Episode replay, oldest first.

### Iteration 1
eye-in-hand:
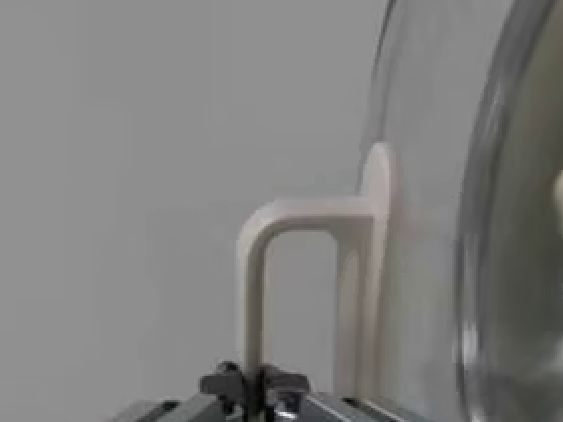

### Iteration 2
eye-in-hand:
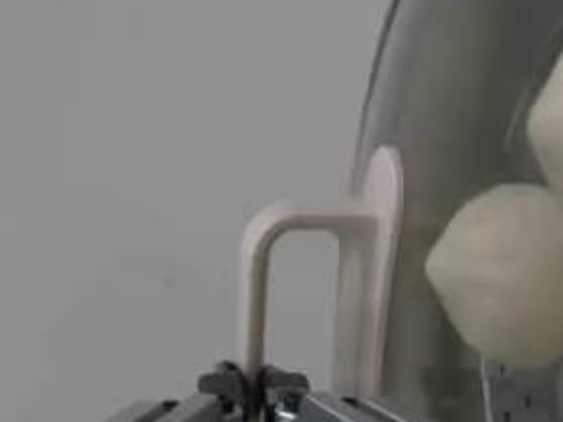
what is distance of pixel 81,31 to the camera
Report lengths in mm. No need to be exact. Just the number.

492

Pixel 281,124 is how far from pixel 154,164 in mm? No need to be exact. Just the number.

103

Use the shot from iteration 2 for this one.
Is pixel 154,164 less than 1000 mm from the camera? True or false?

True

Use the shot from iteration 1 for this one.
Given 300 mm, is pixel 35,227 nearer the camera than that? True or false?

False

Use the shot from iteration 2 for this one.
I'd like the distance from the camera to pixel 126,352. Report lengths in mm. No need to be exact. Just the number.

530

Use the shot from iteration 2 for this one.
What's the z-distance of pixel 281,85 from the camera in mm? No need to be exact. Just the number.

512

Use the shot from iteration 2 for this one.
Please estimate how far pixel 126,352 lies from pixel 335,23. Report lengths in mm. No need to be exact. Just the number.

306

